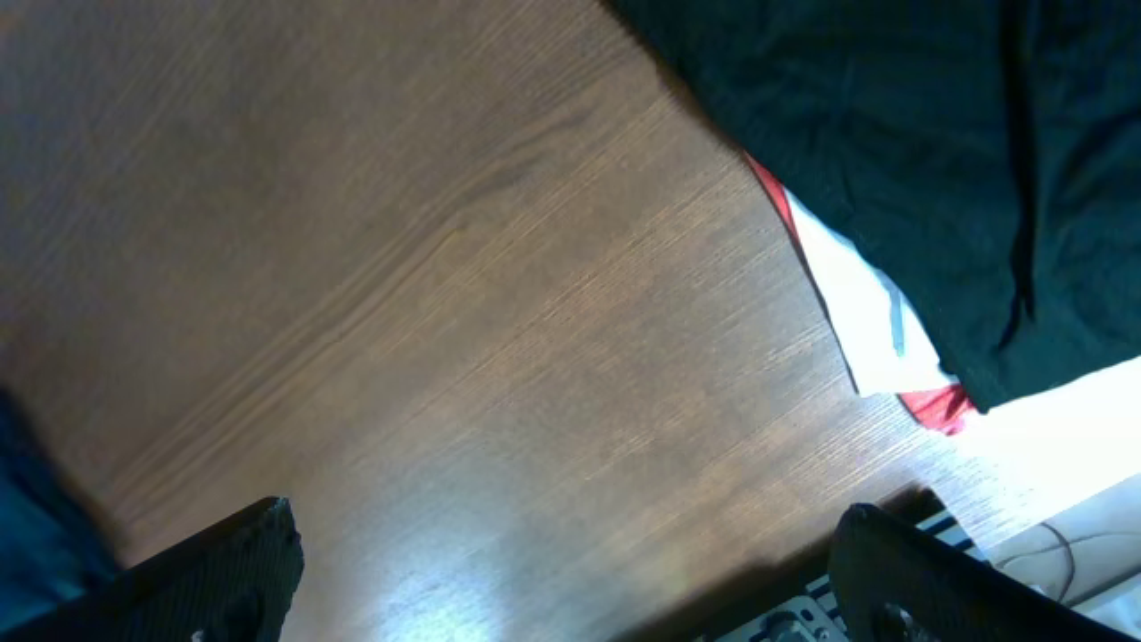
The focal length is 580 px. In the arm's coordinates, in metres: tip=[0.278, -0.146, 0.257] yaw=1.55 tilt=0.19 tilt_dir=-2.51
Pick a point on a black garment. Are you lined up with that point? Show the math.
Black garment: pixel (936, 116)
Going straight down, the gripper lands at: (619, 255)
Offset right in the image ≈ 0.158 m
Offset up in the image ≈ 0.079 m
Image right, in the arm's axes = (cos(yaw), sin(yaw)) = (cos(1.55), sin(1.55)) = (0.021, 1.000)
Image up, in the arm's axes = (-sin(yaw), cos(yaw)) = (-1.000, 0.021)
Move = offset right · image right + offset up · image up = 0.158 · (0.021, 1.000) + 0.079 · (-1.000, 0.021) = (-0.076, 0.160) m
New position = tip + move = (0.278, -0.146) + (-0.076, 0.160) = (0.202, 0.014) m
Distance to move = √((-0.076)² + 0.160²) = 0.177 m
Lined up (within 0.02 m)? 0.177 ≥ 0.02, so no
